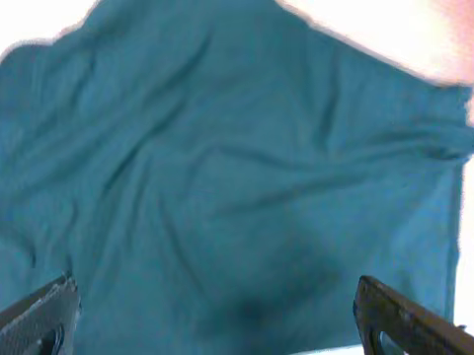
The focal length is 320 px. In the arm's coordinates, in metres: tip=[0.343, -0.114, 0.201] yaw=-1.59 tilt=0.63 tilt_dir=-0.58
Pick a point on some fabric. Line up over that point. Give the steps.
Fabric: at (192, 157)
Going straight down, the gripper lands at: (133, 228)
Gap right in the image ≈ 0.055 m
Gap up in the image ≈ 0.070 m
Image right, in the arm's axes = (cos(yaw), sin(yaw)) = (cos(-1.59), sin(-1.59)) = (-0.019, -1.000)
Image up, in the arm's axes = (-sin(yaw), cos(yaw)) = (1.000, -0.019)
Move = gap right · image right + gap up · image up = 0.055 · (-0.019, -1.000) + 0.070 · (1.000, -0.019) = (0.069, -0.056) m
Goal = tip + move = (0.343, -0.114) + (0.069, -0.056) = (0.412, -0.170) m
Distance to move = √(0.069² + (-0.056)²) = 0.089 m
Already lined up (within 0.02 m)? 0.089 ≥ 0.02, so no
